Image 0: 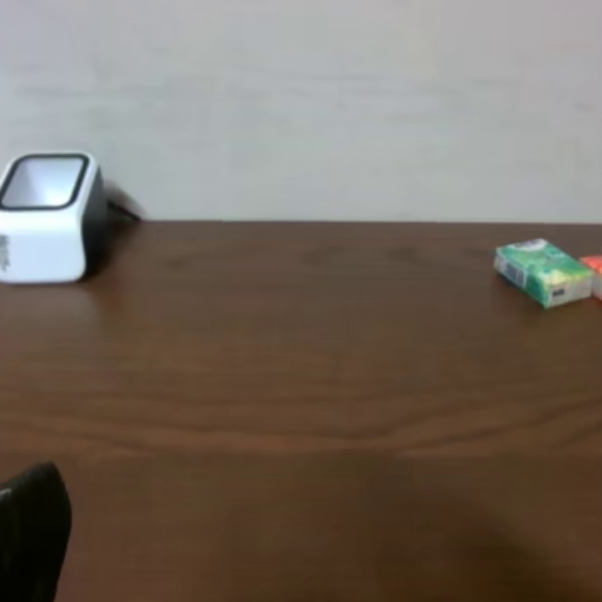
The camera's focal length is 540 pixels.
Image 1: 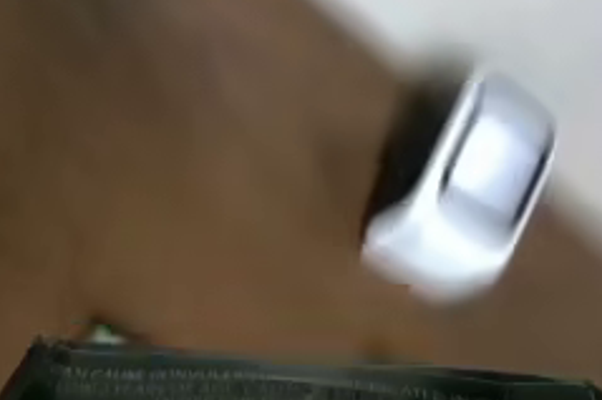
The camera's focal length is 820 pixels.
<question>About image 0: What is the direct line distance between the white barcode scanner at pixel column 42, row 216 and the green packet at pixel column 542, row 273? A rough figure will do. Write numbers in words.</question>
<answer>forty-three centimetres</answer>
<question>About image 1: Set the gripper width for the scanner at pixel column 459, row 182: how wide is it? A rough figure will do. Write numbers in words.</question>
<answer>eleven centimetres</answer>
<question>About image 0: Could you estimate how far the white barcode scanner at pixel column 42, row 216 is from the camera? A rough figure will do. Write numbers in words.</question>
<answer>forty-seven centimetres</answer>
